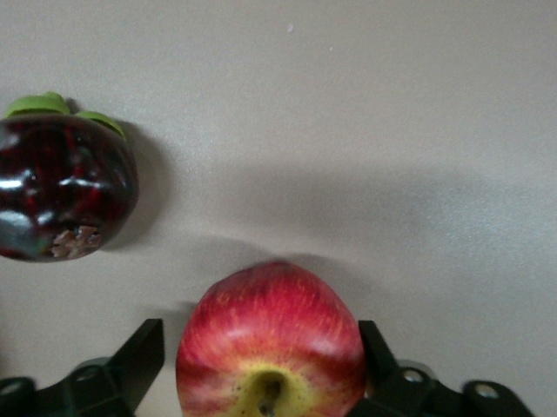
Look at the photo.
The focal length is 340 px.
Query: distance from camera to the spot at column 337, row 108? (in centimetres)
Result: 15.9 centimetres
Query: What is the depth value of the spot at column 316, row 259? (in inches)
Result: 6.5 inches
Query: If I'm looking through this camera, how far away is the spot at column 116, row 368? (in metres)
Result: 0.114 metres
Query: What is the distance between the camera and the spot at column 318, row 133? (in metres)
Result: 0.160 metres
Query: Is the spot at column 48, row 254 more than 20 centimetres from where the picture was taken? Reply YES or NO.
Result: NO
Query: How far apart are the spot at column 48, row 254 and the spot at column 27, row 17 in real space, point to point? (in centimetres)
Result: 11.3 centimetres
